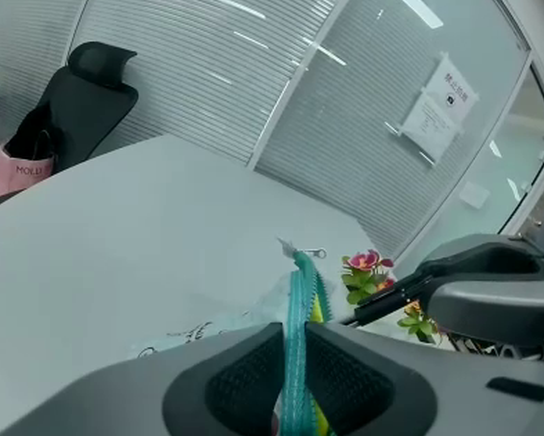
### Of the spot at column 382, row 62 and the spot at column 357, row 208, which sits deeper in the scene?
spot at column 357, row 208

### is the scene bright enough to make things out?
Yes, it's evenly lit and the main objects are easy to make out.

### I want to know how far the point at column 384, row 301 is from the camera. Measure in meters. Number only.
0.097

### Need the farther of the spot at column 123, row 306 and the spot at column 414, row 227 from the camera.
spot at column 414, row 227

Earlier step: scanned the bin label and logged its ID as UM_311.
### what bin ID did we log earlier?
The logged bin ID was UM_311.

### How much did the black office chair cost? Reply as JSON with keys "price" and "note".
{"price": null, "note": "can't tell the price from a photo"}

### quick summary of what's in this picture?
A gripper holds a teal zippered item over a white table, with flowers, a black mesh chair and striped glass partitions in the background.

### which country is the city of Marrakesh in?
Marrakesh is in Morocco.

